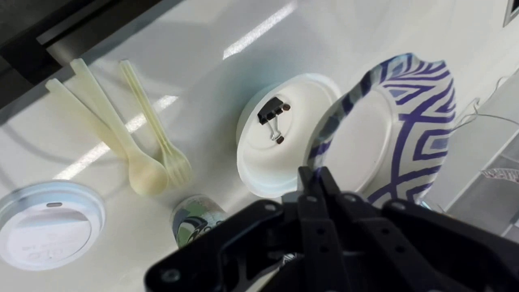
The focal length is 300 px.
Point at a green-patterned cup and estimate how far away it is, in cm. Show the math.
Position in the image: (198, 219)
Opposite edges: (172, 229), (215, 203)
Span in the image = √((215 - 172)² + (229 - 203)²) = 50 px
True span ≈ 5.8 cm
Depth = focal length · true span / span in the image = 300 · 5.8 / 50 = 34.8 cm
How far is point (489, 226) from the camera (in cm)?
62.0
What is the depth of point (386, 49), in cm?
44.6
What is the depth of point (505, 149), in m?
0.692
